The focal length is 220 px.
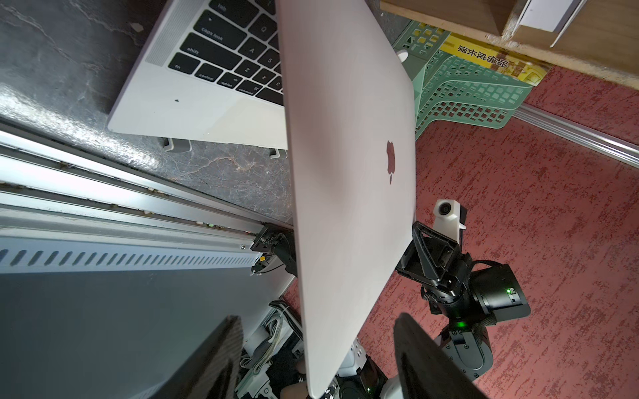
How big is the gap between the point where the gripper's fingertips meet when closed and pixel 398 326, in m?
0.033

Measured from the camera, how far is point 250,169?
383mm

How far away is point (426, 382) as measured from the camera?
68 mm

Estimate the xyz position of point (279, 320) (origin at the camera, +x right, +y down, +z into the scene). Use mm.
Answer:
(-153, 468, 910)

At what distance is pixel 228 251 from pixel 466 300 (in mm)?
434

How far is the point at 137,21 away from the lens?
18.8 centimetres

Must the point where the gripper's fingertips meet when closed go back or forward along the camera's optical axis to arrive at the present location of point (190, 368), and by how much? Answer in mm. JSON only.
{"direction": "back", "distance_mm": 29}

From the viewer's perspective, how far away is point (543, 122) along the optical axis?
716mm

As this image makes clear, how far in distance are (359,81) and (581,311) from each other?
0.896 m

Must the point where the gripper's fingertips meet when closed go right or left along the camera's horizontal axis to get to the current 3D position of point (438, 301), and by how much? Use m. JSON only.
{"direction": "right", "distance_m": 0.195}

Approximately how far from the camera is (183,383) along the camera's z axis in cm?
6.1

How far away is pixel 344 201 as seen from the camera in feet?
0.430

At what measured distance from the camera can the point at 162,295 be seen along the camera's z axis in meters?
0.384

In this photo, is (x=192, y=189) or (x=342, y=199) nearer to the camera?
(x=342, y=199)

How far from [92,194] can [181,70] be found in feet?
0.550

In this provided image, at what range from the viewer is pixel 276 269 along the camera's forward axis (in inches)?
27.64

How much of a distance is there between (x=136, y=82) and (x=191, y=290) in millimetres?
389

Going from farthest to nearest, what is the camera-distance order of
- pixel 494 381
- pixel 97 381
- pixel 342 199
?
pixel 494 381, pixel 97 381, pixel 342 199

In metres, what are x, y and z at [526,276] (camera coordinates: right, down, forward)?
(0.615, 0.217, 0.658)

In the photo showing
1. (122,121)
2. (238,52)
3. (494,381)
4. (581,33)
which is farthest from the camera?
(494,381)

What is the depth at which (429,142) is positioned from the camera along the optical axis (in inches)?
33.08

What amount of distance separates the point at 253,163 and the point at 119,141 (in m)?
0.178

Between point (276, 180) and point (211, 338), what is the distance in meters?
0.388

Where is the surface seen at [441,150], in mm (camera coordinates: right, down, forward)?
(453, -162, 818)

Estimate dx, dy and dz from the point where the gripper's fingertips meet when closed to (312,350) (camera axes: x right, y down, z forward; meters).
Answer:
(-0.002, 0.014, 0.006)

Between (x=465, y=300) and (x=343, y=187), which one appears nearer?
(x=343, y=187)

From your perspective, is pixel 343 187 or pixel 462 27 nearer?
pixel 343 187
